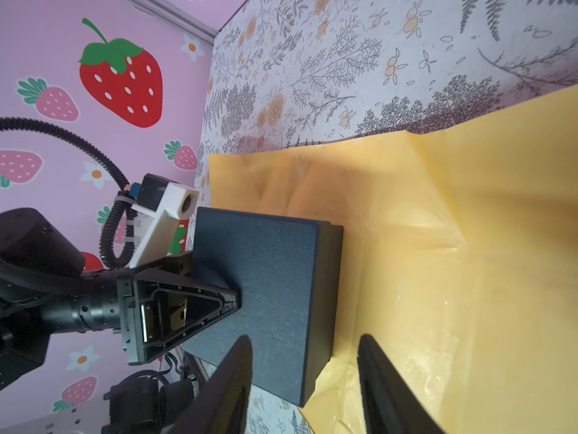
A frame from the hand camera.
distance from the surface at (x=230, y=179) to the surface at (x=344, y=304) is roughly 10.1 in
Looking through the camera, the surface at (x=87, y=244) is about 24.8 in away.
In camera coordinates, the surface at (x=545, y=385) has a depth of 4.9 in.
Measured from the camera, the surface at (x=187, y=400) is 18.8 in away.
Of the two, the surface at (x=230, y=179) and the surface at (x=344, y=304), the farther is the surface at (x=230, y=179).
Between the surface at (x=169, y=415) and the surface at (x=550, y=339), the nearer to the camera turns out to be the surface at (x=550, y=339).
